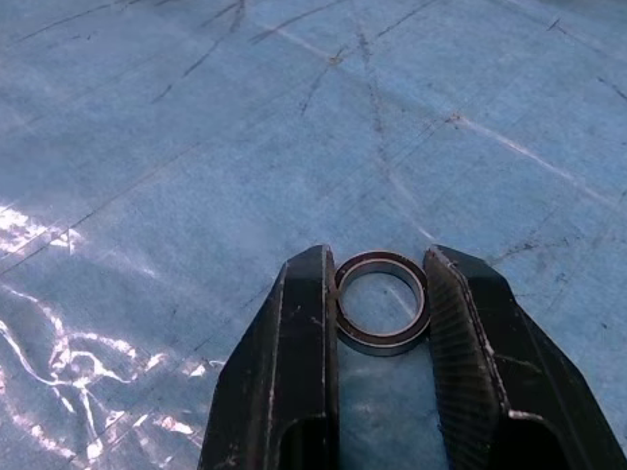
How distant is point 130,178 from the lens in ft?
0.408

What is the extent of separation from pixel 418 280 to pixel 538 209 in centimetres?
3.8

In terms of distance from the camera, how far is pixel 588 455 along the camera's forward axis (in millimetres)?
58

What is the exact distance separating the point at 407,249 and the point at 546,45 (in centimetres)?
9.6

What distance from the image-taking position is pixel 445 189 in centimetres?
12.4

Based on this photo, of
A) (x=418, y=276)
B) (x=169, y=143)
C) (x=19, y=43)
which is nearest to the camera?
(x=418, y=276)

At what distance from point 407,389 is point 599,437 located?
0.038 meters

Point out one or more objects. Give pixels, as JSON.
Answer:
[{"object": "small ring", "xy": [382, 302]}]

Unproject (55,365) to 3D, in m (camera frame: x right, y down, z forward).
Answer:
(-0.047, 0.024, 0.098)

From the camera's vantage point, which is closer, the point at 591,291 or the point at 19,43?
the point at 591,291

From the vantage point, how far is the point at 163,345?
100 millimetres

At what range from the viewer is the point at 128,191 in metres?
0.122

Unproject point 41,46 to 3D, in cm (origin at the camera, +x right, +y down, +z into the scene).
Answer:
(-8.1, -5.6, 15.5)

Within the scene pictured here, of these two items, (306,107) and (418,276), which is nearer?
(418,276)

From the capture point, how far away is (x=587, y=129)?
138 mm

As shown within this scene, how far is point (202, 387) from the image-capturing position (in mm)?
96

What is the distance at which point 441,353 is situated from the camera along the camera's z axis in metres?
0.088

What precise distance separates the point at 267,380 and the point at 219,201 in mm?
62
